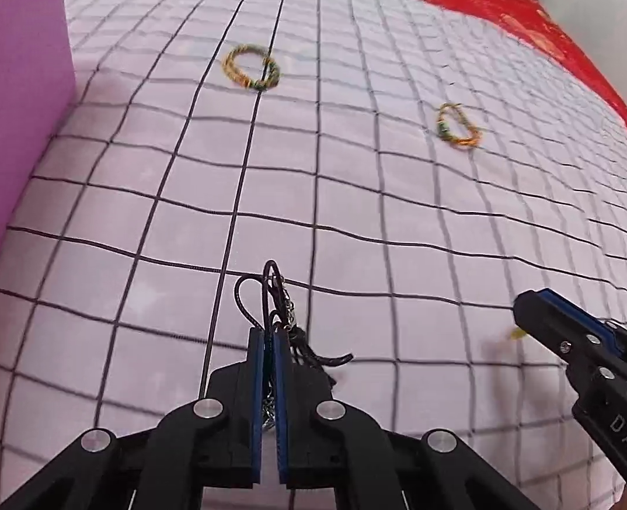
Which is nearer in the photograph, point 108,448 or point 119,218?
point 108,448

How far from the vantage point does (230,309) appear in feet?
0.567

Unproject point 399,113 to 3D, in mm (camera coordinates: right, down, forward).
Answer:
(76, -120, 284)

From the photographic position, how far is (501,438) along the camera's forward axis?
0.170 m

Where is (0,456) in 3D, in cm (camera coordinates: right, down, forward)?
(-14.4, 9.9, 9.9)

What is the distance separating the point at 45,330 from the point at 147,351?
0.181ft

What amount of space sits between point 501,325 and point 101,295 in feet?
0.775

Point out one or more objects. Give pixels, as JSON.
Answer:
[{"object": "silver chain", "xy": [276, 306]}]

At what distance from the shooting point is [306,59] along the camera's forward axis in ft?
0.984

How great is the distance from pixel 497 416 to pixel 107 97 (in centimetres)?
34.2

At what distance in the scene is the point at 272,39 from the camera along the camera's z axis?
0.308 m

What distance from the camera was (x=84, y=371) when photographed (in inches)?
5.35

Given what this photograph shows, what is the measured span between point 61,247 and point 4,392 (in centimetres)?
8.5

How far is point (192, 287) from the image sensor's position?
0.173 m

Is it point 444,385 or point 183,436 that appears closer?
point 183,436

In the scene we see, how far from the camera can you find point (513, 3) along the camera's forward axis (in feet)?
2.918

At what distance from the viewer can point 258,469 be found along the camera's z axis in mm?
66

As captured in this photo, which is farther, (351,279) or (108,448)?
(351,279)
